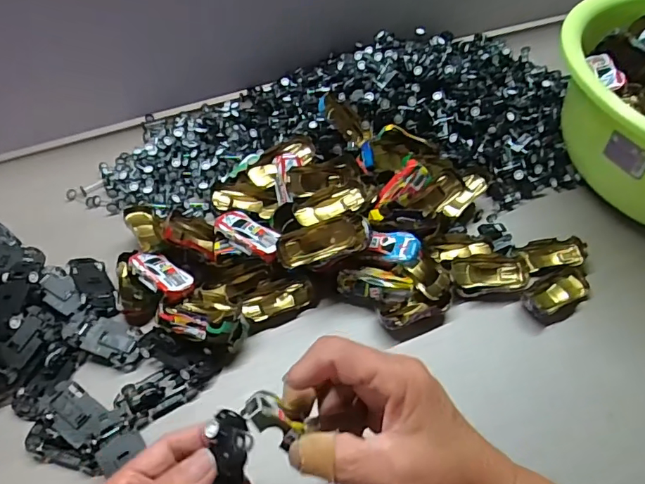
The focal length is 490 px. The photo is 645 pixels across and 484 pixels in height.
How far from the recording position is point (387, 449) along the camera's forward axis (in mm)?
230

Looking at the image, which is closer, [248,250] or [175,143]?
[248,250]

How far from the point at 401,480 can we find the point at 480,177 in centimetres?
33.4

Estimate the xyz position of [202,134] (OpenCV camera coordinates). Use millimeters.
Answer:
(-128, -116, 524)

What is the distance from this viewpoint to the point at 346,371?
0.810 feet

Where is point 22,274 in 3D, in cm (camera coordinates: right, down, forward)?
(-24.4, 2.6, 39.9)

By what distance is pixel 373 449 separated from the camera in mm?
230

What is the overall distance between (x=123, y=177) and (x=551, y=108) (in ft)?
1.608

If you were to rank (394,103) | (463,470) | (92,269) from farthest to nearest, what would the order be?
(394,103) > (92,269) > (463,470)

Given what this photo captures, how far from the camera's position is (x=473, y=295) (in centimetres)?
42.4

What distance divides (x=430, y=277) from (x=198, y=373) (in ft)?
0.685

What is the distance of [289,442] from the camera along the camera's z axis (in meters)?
0.245

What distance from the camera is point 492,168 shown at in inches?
20.17

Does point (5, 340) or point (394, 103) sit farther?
point (394, 103)

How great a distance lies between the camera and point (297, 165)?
0.433 m

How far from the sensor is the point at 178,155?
20.18 inches

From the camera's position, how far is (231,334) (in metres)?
0.374

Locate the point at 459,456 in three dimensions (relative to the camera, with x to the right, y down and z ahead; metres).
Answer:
(0.066, 0.103, 0.235)

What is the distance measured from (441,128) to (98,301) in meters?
0.366

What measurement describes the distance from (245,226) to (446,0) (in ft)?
3.453

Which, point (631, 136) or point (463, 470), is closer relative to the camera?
point (463, 470)

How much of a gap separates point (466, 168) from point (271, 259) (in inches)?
8.98

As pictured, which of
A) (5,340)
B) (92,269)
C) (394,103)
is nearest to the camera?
(5,340)
